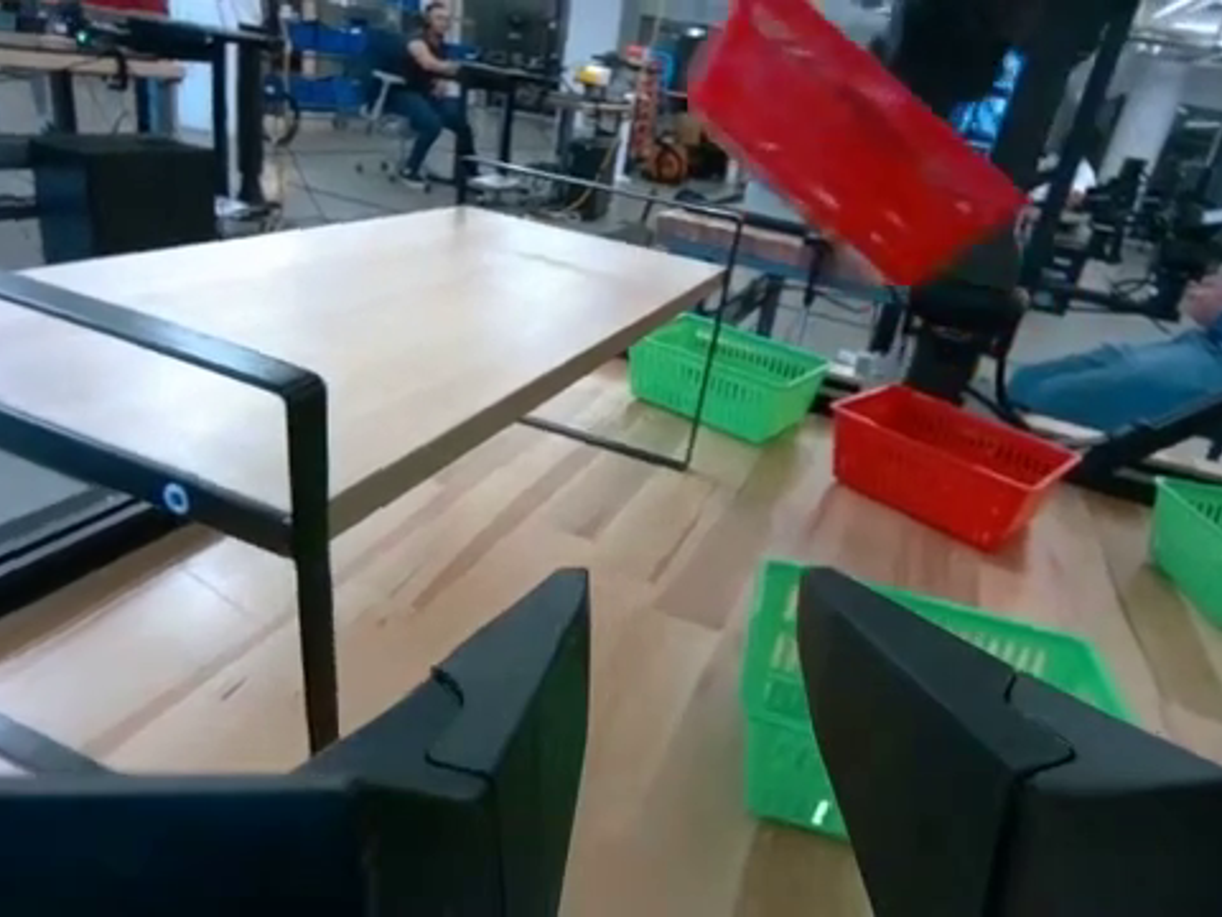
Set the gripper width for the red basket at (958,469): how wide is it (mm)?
144 millimetres.

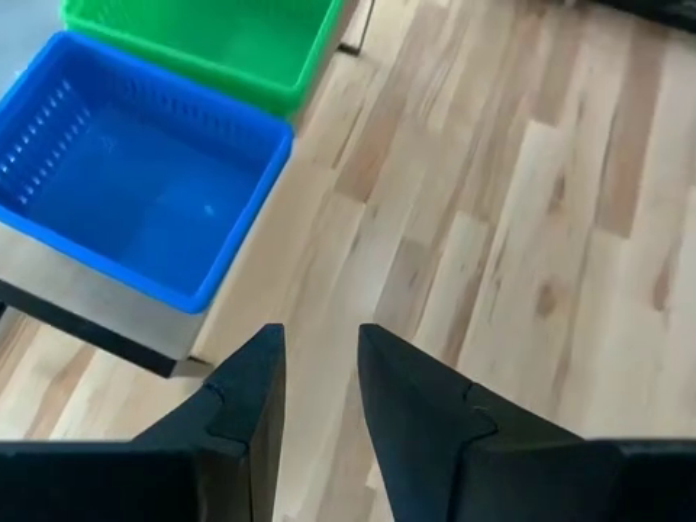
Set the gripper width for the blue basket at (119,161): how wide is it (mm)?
114 millimetres.

